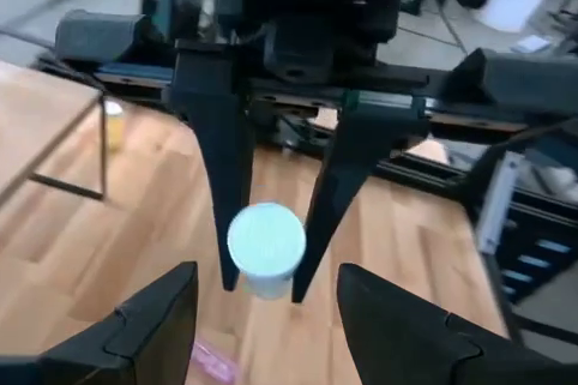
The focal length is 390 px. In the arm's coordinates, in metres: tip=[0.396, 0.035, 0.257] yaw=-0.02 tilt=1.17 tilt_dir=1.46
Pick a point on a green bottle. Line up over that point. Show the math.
Green bottle: at (266, 250)
Spot straight below the gripper: below the image
Gap right in the image ≈ 0.002 m
Gap up in the image ≈ 0.021 m
Image right, in the arm's axes = (cos(yaw), sin(yaw)) = (cos(-0.02), sin(-0.02)) = (1.000, -0.020)
Image up, in the arm's axes = (-sin(yaw), cos(yaw)) = (0.020, 1.000)
Move = gap right · image right + gap up · image up = 0.002 · (1.000, -0.020) + 0.021 · (0.020, 1.000) = (0.002, 0.021) m
New position = tip + move = (0.396, 0.035) + (0.002, 0.021) = (0.398, 0.056) m
Length of the move = √(0.002² + 0.021²) = 0.021 m
Already lined up (within 0.02 m)? 0.021 ≥ 0.02, so no
